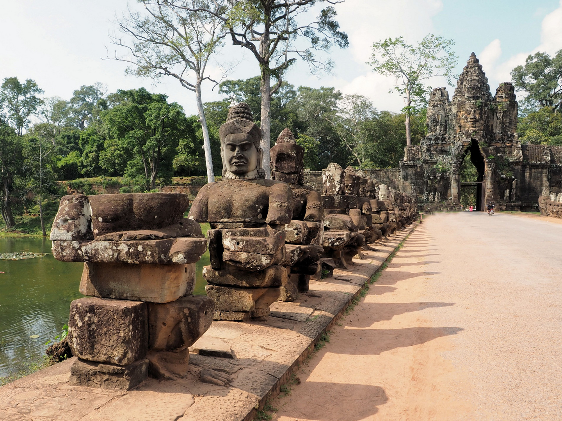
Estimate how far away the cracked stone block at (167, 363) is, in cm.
238.9
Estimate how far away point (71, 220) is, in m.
2.303
